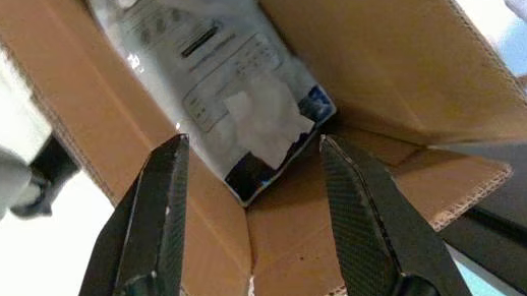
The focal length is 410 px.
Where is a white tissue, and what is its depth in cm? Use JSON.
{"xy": [264, 111], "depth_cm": 41.4}
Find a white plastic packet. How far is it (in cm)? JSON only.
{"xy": [177, 11], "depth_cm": 40.9}
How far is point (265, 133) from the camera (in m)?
0.412
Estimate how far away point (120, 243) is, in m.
0.072
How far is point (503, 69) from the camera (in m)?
0.187
